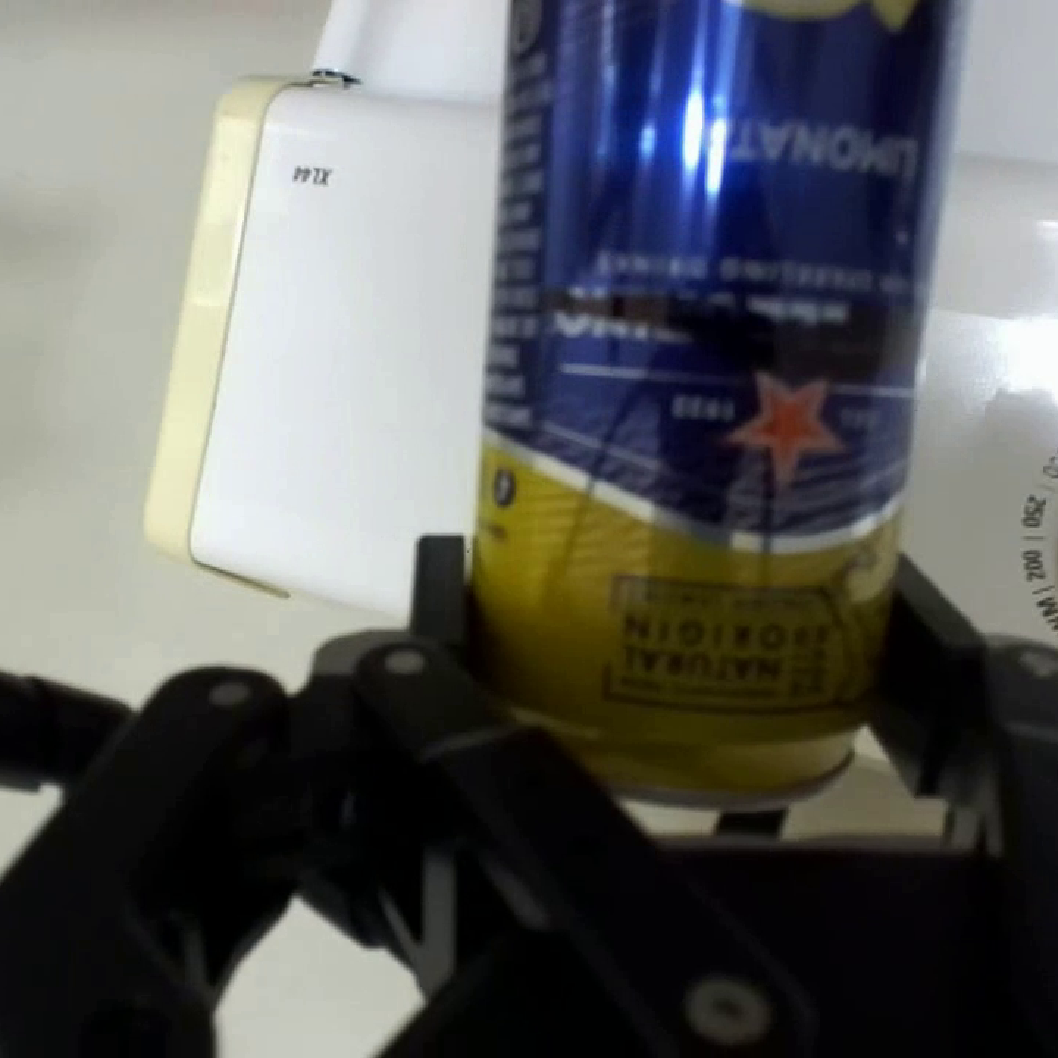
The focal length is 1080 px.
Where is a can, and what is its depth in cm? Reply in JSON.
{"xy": [725, 134], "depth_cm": 12.8}
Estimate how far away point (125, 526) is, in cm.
63.5
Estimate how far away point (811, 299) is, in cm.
13.1
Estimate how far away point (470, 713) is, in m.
0.117
